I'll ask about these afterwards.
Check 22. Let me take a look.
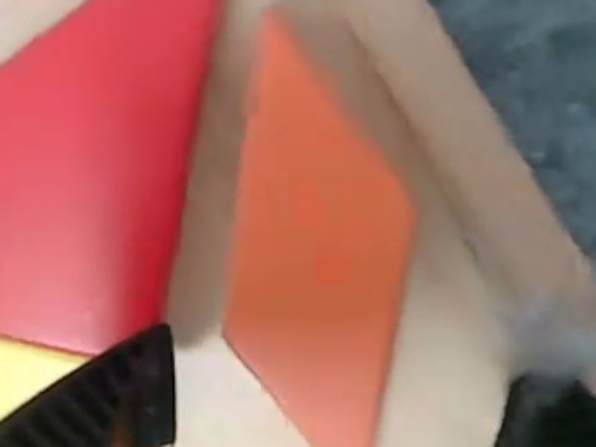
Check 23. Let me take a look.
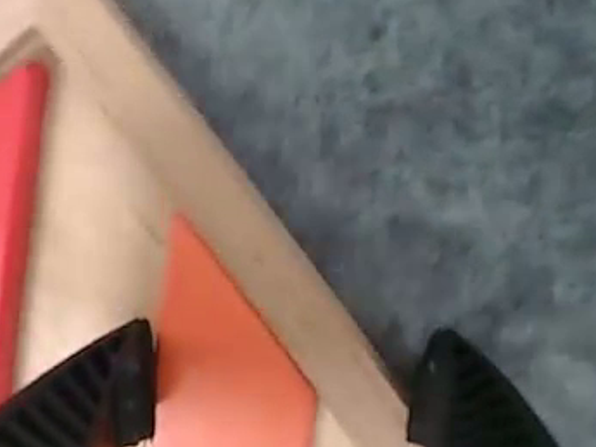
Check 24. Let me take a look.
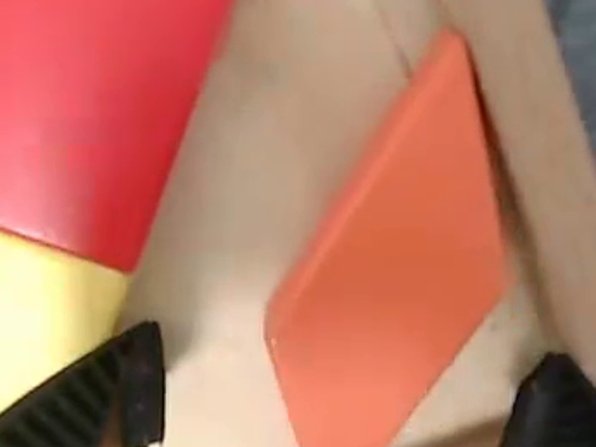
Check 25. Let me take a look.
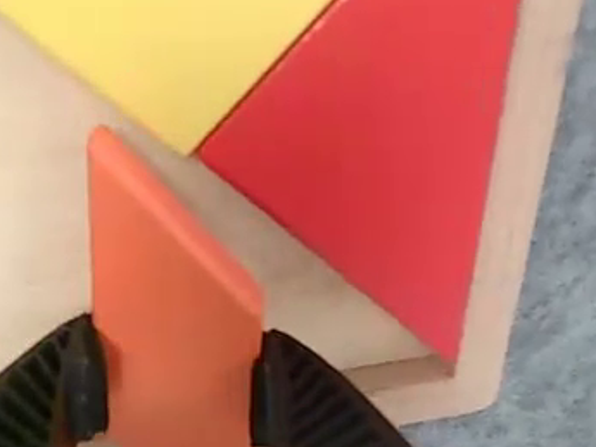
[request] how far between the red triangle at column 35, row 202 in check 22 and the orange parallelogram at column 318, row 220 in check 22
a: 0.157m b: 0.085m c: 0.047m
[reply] c
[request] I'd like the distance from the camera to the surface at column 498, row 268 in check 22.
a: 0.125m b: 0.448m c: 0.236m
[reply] a
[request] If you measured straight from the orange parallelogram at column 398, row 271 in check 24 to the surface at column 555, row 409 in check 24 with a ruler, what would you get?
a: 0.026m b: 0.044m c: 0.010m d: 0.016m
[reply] a
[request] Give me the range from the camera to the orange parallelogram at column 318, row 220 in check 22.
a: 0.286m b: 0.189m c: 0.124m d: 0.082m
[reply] c
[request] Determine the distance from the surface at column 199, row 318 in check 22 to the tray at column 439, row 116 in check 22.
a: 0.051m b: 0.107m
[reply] a
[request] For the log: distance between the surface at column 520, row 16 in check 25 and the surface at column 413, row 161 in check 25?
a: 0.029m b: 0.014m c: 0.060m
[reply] a
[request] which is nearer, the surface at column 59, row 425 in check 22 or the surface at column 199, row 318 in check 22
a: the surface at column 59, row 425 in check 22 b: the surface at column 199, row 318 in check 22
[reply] a
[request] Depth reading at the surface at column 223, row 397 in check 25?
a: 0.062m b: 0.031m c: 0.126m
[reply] c
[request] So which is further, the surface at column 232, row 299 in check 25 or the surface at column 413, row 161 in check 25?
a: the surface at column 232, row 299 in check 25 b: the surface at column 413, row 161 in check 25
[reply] b
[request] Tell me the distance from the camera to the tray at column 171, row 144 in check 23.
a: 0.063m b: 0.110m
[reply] b
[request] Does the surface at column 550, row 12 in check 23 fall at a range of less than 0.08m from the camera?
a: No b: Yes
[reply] a
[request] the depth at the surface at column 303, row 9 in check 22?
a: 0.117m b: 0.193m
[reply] a
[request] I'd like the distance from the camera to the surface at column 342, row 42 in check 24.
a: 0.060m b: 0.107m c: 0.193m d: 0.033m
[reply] b
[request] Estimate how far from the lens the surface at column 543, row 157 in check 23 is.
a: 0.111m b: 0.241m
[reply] a
